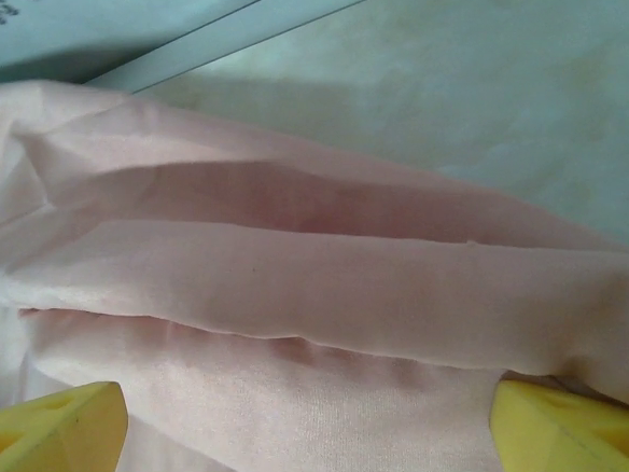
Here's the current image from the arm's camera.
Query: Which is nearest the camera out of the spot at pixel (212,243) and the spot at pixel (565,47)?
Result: spot at pixel (565,47)
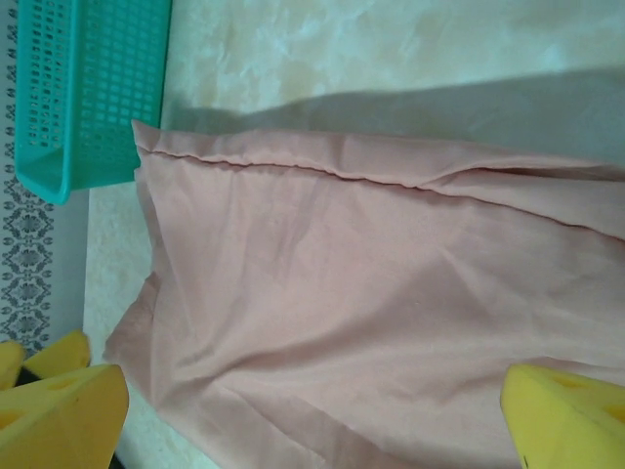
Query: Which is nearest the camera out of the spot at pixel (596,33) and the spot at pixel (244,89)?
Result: spot at pixel (596,33)
